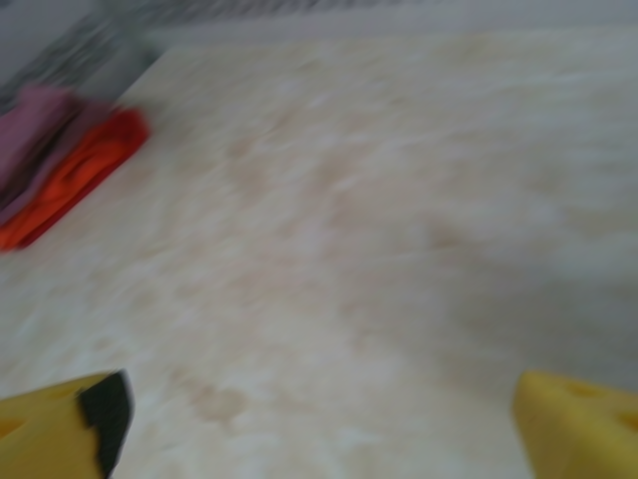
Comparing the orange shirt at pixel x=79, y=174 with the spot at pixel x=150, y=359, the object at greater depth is the orange shirt at pixel x=79, y=174.
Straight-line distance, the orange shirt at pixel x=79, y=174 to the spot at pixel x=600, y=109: 556 mm.
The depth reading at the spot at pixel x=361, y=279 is 289 mm.
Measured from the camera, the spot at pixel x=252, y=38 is 572 mm away.
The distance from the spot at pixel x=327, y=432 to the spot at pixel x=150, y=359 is 166 mm.
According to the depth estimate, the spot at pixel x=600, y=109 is 295 mm from the camera.
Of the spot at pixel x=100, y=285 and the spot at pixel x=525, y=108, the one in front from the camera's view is the spot at pixel x=525, y=108.
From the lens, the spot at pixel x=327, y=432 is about 237 mm away.
